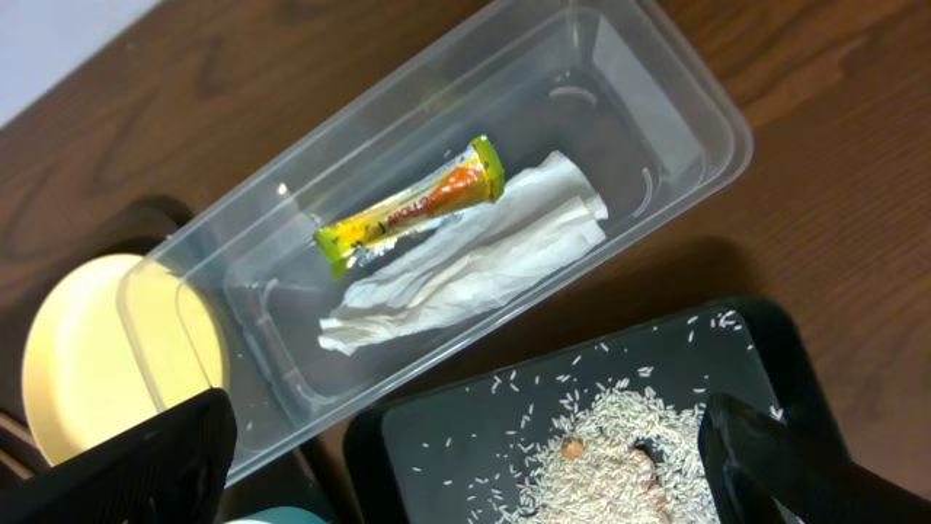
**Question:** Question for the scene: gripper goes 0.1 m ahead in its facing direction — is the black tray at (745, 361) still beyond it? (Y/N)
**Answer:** Y.

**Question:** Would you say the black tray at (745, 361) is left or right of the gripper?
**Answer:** right

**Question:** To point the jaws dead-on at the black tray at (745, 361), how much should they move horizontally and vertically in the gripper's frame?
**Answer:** Right: 0.171 m, down: 0.103 m.

